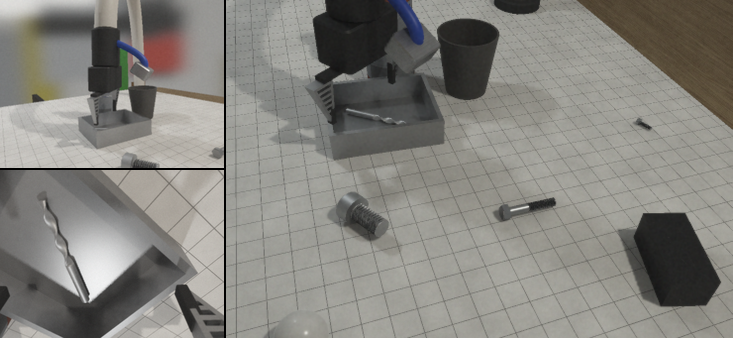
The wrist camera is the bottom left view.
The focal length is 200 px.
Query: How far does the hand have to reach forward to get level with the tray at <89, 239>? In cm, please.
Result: 4.1
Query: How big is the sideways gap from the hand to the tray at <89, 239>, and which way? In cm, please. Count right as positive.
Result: -0.4
